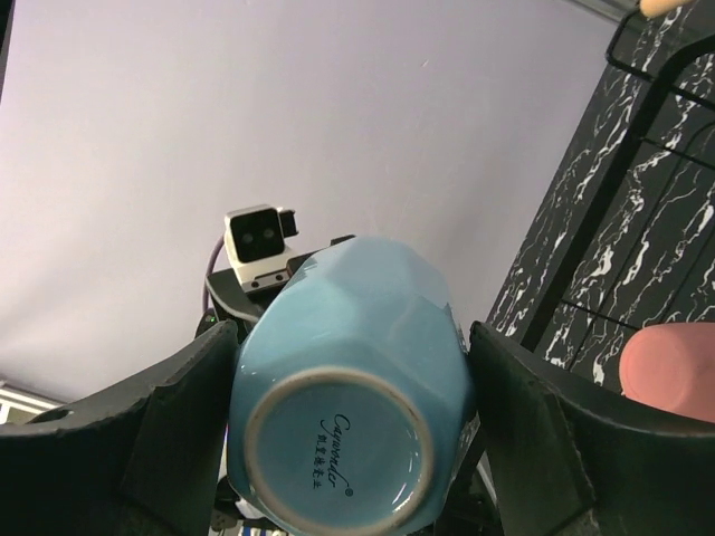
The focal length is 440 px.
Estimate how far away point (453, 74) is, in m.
0.732
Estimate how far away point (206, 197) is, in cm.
76.6
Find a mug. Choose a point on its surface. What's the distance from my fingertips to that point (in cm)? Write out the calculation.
Where the fingertips would meet: pixel (356, 329), depth ≈ 14.9 cm
Mug: pixel (351, 432), depth ≈ 10.4 cm
Forward = object depth - fingertip depth = 10.4 - 14.9 = -4.5 cm
Right of the fingertips ≈ -0.1 cm
Down from the fingertips ≈ 1.9 cm
Total distance = √(forward² + right² + down²) = √((-4.5)² + (-0.1)² + 1.9²) = 4.9 cm
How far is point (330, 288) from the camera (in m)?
0.122
